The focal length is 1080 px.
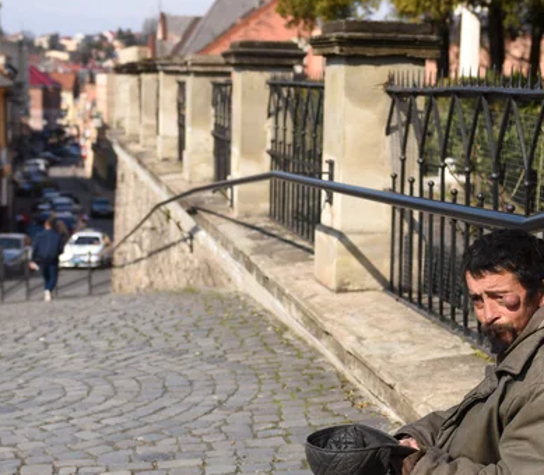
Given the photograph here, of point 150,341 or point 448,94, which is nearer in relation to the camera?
point 448,94

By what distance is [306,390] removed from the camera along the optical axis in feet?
20.0

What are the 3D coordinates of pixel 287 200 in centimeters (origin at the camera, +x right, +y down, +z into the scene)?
(15, -35, 1034)

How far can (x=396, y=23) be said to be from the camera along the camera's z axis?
7.01 meters

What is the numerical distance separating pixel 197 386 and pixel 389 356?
4.32ft

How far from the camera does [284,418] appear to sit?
566cm

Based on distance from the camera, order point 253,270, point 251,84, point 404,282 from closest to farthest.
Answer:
point 404,282, point 253,270, point 251,84

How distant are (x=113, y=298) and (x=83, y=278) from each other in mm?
18274

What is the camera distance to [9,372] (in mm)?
7297

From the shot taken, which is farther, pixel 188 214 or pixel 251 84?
pixel 188 214

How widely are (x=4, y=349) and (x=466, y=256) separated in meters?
5.75

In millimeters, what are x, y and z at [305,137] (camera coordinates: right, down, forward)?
(291, -866, 9393)

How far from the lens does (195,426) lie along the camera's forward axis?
562 centimetres

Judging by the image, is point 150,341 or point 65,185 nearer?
point 150,341

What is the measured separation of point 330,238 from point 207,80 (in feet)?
24.6

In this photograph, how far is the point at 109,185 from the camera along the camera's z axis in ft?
228

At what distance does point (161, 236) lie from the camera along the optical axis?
52.1ft

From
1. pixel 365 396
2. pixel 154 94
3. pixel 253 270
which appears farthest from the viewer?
pixel 154 94

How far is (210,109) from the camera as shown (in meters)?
14.4

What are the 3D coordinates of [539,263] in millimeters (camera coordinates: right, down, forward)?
(766, 74, 3108)

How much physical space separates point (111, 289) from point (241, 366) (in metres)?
17.7

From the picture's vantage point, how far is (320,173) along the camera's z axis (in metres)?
7.60

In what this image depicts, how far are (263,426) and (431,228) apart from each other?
5.39 feet
